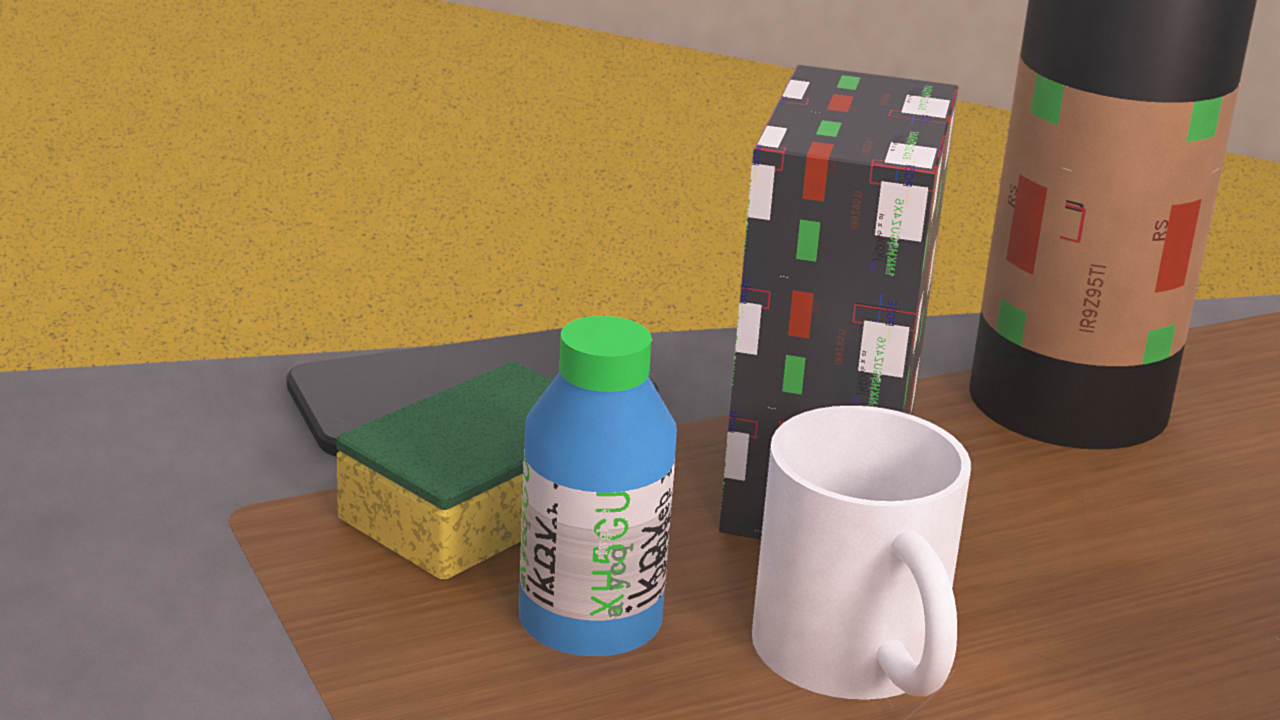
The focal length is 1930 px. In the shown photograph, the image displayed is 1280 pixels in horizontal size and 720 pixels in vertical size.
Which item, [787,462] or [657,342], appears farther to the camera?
[657,342]

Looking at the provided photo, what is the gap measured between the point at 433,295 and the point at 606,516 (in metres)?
2.48

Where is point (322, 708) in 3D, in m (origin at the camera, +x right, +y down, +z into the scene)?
(-0.104, 0.114, 0.634)

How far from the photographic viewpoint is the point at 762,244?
27.01 inches

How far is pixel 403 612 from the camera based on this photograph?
68.4 cm

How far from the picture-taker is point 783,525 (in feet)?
2.11

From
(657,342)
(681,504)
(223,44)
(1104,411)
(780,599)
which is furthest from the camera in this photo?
(223,44)

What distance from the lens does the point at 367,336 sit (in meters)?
2.96

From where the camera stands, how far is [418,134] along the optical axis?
3.73m

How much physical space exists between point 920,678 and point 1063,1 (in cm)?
28.6

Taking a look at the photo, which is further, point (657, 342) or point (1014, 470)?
point (657, 342)

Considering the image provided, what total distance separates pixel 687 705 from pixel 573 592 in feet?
0.18

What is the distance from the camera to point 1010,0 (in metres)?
3.97

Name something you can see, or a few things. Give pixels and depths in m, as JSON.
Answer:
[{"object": "box", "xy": [833, 261], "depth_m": 0.683}, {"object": "bottle", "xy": [597, 495], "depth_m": 0.638}]

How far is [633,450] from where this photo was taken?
63.5 cm

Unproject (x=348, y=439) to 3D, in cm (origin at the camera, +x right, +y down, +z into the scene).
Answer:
(-10.8, 2.9, 71.7)

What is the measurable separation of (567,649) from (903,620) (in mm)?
116

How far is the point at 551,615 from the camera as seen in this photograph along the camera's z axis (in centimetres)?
66.5
